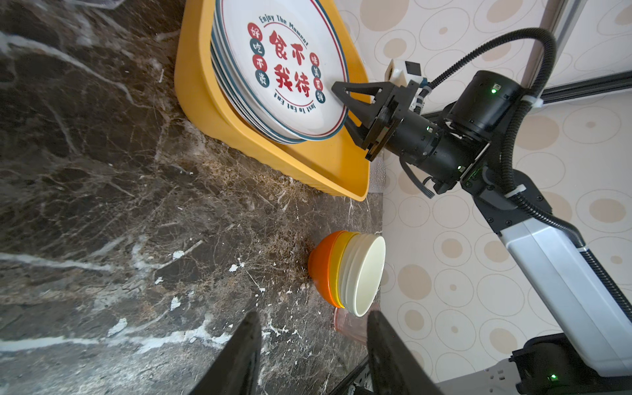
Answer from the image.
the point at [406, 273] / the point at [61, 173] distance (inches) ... 33
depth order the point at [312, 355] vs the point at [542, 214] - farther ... point at [312, 355]
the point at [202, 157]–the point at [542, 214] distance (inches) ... 14
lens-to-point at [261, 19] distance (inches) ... 10
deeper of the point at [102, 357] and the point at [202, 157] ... point at [202, 157]
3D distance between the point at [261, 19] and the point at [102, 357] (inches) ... 12
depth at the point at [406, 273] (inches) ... 30
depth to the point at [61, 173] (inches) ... 5
